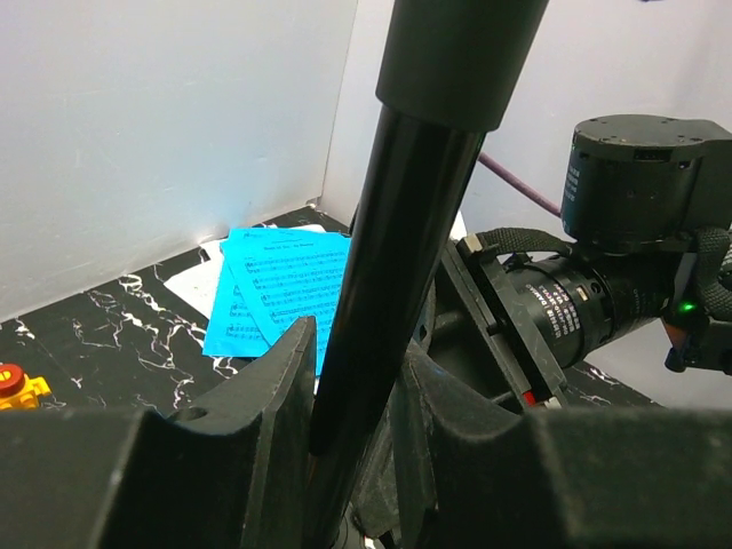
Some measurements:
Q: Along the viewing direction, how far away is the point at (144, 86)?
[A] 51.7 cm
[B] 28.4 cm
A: A
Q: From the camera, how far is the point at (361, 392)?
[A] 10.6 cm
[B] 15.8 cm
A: A
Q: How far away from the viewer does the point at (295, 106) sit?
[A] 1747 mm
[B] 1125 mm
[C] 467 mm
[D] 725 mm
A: D
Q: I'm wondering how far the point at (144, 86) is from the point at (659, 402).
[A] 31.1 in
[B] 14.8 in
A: A
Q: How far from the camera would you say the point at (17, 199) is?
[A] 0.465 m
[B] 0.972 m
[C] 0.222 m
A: A
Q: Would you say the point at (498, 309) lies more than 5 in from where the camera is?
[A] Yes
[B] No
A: A
